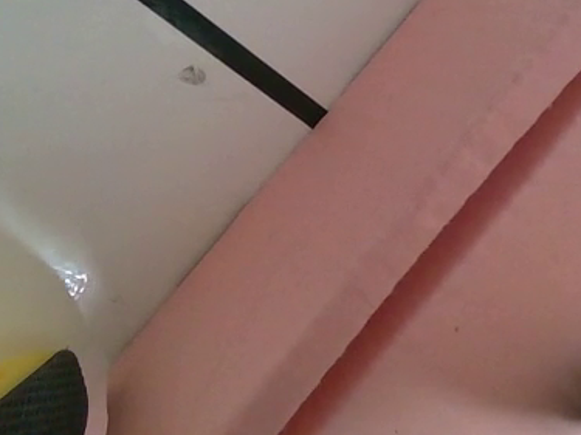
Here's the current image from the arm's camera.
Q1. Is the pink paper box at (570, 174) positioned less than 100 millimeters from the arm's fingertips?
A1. Yes

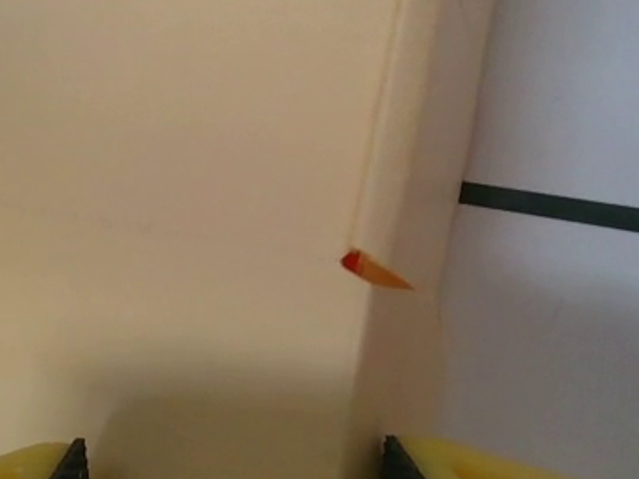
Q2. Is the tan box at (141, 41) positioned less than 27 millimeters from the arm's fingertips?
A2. No

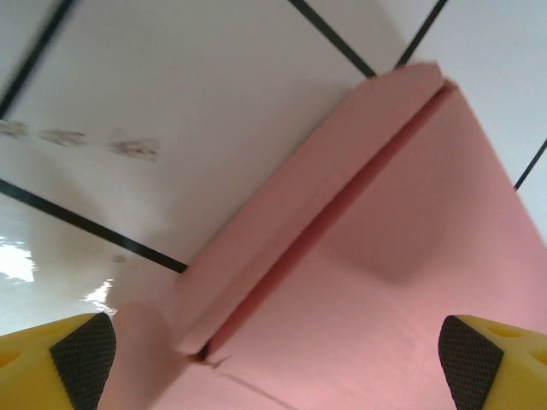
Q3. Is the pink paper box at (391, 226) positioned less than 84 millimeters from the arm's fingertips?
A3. Yes

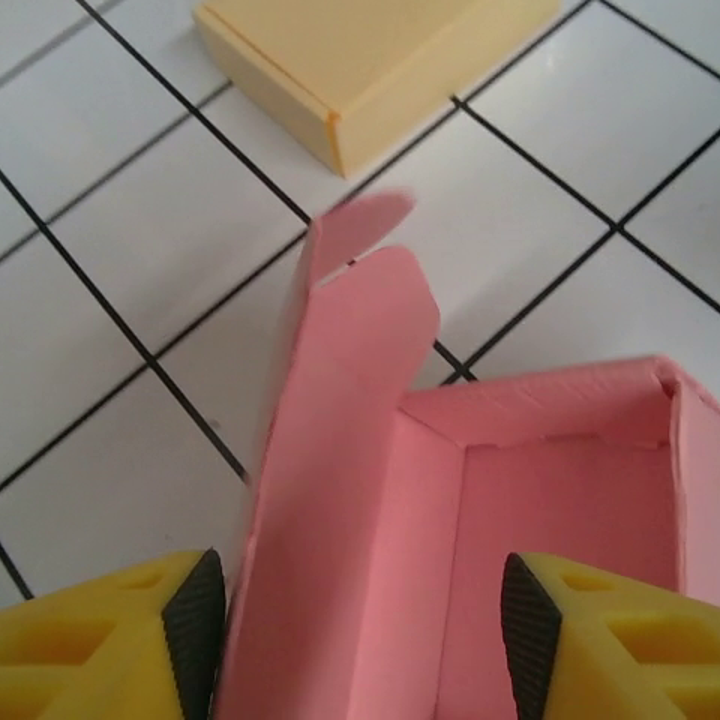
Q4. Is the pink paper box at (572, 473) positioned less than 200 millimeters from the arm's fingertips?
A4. Yes

